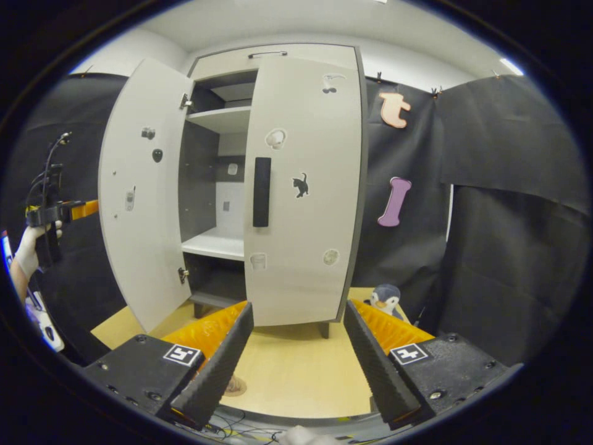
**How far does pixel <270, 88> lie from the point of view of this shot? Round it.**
The image puts pixel <270, 88> at a depth of 0.31 meters.

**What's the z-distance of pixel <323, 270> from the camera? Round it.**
In camera coordinates, pixel <323, 270> has a depth of 0.44 meters.

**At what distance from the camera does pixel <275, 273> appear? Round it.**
The image puts pixel <275, 273> at a depth of 0.41 meters.

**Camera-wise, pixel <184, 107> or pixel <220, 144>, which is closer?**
Checking pixel <184, 107> against pixel <220, 144>, the one with less depth is pixel <184, 107>.

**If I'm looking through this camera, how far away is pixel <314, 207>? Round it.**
Pixel <314, 207> is at a depth of 0.40 meters.

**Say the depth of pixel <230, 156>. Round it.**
The camera's distance to pixel <230, 156> comes out to 0.67 meters.

